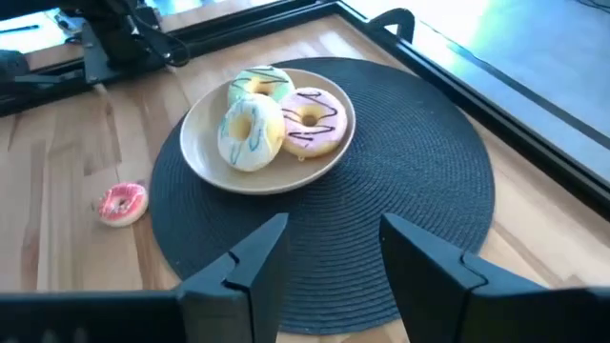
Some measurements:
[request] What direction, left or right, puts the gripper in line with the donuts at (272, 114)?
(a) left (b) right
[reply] a
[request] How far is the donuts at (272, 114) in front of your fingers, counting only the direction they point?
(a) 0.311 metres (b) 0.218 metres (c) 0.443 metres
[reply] b
